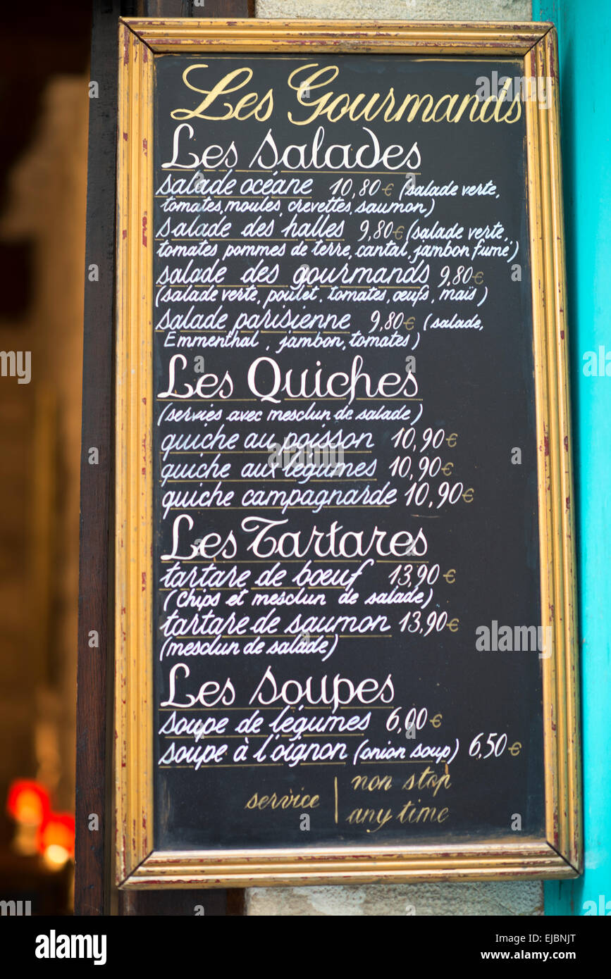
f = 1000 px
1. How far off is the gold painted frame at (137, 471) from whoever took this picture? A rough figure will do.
roughly 115 centimetres
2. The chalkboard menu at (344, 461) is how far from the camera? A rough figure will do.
roughly 116 centimetres
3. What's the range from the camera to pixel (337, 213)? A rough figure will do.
roughly 118 centimetres
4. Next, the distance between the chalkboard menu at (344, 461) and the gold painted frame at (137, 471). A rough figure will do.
roughly 24 centimetres
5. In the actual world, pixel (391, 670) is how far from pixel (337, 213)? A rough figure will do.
roughly 54 centimetres
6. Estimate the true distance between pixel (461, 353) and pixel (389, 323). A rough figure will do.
roughly 9 centimetres
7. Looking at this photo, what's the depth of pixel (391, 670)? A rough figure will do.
roughly 115 centimetres
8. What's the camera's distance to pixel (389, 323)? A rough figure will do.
roughly 117 centimetres
